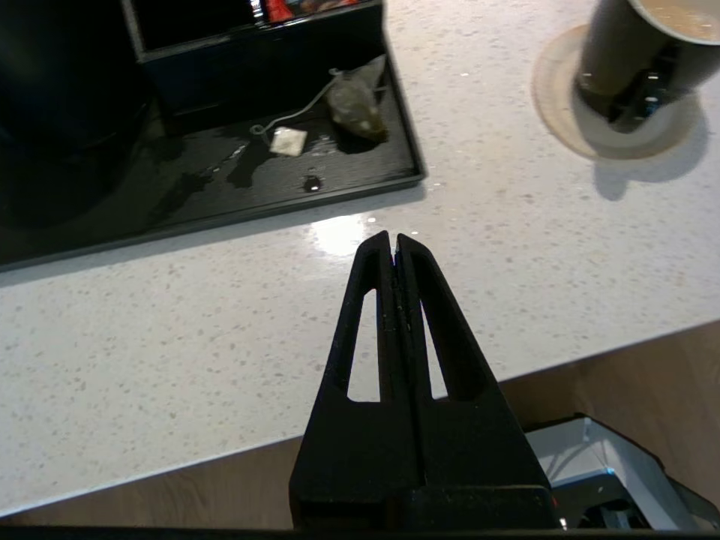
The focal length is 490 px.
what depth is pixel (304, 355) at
32.2 centimeters

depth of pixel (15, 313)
32.9 centimeters

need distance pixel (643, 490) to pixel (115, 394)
93.0 centimeters

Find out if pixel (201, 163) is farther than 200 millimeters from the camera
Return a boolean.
true

